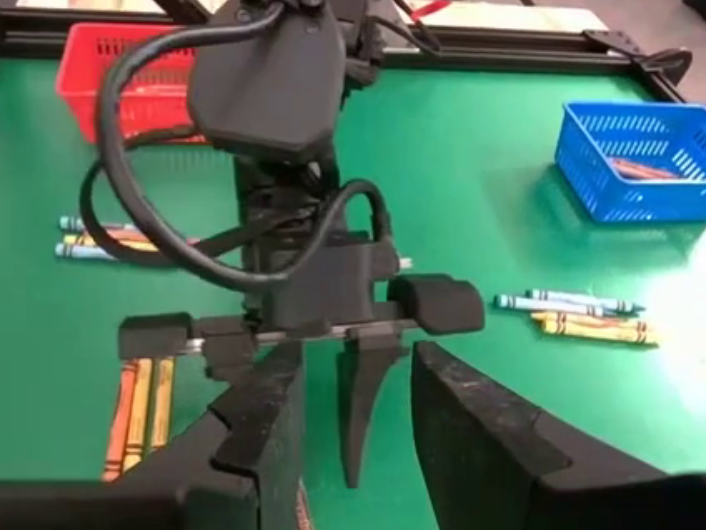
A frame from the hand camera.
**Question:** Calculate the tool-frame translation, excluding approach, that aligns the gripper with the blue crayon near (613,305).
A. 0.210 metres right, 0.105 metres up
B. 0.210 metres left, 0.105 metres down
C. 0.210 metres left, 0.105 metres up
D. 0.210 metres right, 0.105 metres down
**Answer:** D

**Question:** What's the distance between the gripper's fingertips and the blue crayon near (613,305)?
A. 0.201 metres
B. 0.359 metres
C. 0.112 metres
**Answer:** B

